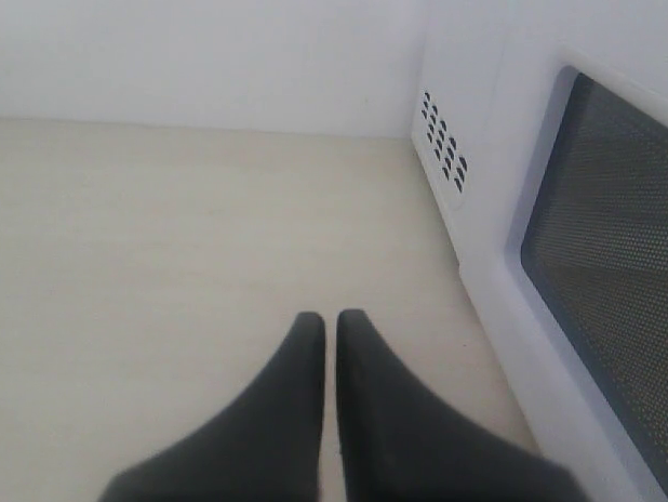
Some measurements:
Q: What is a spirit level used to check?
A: It is used to check whether a surface is level or upright.
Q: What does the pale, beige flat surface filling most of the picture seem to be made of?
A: It looks like pale wood or a wood-effect board.
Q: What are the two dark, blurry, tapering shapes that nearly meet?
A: The gripper's fingers
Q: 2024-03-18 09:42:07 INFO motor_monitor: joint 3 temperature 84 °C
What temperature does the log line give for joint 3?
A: The log line gives 84 °C for joint 3.
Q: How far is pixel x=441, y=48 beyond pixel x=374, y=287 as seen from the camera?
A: Approx. 8.9 cm.
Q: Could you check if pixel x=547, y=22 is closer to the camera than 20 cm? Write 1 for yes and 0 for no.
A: 0
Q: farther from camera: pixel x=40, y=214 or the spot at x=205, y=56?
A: The spot at x=205, y=56.
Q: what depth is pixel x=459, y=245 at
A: Approx. 41.1 cm.
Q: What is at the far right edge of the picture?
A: It is a dark, mesh-like panel set in a white frame.
